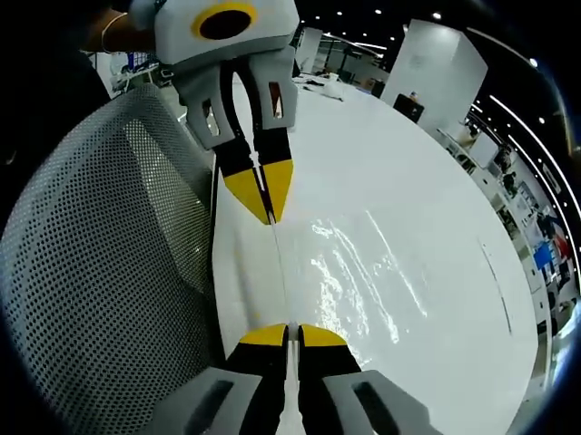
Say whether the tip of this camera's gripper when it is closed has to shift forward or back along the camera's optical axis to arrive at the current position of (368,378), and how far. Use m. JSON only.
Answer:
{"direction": "back", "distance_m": 0.079}

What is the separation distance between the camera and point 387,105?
1.053 metres

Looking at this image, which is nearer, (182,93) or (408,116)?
(182,93)

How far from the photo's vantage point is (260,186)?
5.22 inches

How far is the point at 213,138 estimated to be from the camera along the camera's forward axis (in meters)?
0.107

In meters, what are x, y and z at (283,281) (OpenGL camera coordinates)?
(-0.008, -0.048, -0.180)

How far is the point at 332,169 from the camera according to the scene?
0.311 meters

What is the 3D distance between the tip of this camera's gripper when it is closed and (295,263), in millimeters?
70

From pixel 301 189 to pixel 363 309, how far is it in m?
0.173

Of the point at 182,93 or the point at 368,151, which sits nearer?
the point at 182,93

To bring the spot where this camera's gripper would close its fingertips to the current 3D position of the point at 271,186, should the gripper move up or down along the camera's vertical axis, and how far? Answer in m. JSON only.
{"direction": "up", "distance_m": 0.087}

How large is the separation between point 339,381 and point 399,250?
0.229 metres

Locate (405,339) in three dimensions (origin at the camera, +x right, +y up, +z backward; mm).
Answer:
(127, -121, -161)

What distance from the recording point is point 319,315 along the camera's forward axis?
0.544ft

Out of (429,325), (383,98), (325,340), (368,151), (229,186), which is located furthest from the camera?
(383,98)

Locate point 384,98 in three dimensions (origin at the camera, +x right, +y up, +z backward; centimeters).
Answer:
(134.0, 192.7, -202.5)

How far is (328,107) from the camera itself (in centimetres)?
55.8

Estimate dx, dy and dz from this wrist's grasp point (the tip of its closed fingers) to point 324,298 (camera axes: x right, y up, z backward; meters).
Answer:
(0.021, -0.010, -0.049)

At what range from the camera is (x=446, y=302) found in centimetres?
19.7

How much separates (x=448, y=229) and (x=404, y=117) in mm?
1094

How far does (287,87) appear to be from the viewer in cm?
9.7

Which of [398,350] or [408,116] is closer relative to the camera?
[398,350]

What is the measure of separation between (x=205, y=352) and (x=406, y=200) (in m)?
0.378

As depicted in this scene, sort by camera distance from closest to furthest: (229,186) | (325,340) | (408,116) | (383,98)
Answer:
1. (325,340)
2. (229,186)
3. (408,116)
4. (383,98)

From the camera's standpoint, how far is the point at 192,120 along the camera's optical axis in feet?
0.322

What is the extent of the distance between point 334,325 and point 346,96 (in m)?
1.061

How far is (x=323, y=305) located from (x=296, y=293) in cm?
2.9
